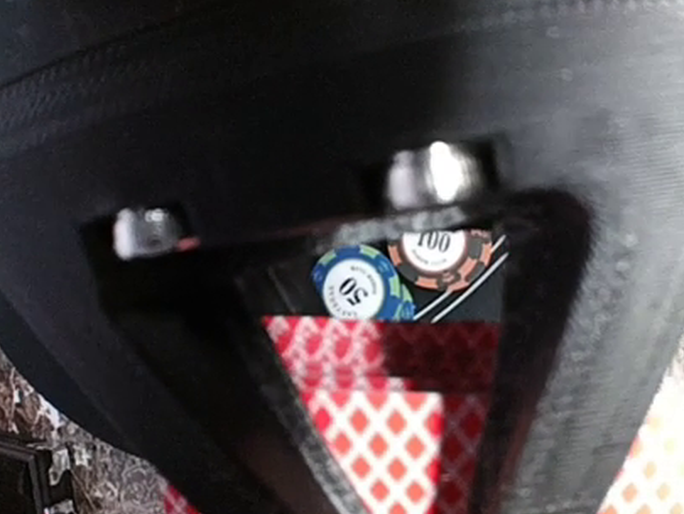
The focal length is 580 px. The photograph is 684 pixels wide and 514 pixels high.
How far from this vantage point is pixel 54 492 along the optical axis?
0.29 metres

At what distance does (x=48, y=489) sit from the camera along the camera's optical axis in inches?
11.39

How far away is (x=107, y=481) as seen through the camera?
306 millimetres

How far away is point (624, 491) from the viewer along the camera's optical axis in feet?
0.18

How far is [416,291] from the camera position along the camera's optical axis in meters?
0.25

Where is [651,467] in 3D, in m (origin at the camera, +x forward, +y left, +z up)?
(0.055, -0.034, -0.023)

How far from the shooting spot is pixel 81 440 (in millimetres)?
312

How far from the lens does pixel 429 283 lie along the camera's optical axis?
0.788 ft

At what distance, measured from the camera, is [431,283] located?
0.24 metres

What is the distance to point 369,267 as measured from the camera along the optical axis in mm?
240
